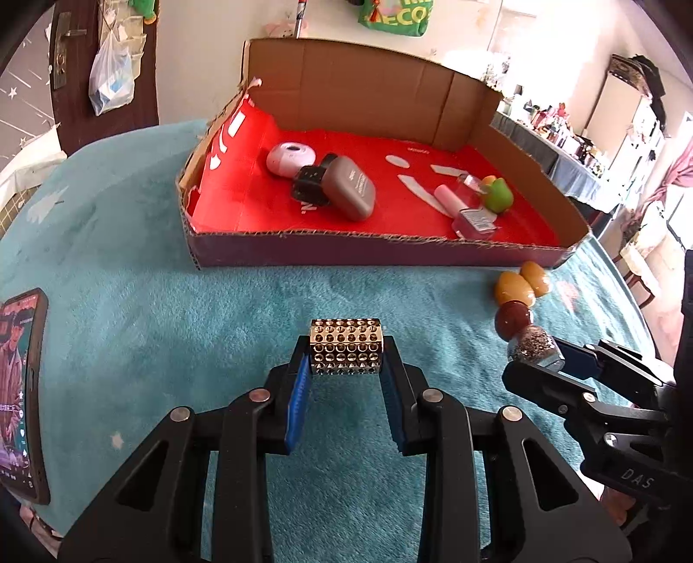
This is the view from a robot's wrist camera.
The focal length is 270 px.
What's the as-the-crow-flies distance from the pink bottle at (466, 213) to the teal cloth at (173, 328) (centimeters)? They're about 25.2 centimeters apart.
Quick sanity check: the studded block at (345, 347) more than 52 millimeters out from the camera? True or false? true
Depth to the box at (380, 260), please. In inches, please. Its depth is about 7.2 inches.
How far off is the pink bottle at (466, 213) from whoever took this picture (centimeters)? The depth is 22.8 centimeters.
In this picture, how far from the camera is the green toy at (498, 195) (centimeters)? Close to 26.9 centimeters.
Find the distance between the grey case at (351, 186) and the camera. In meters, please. About 0.197 meters.
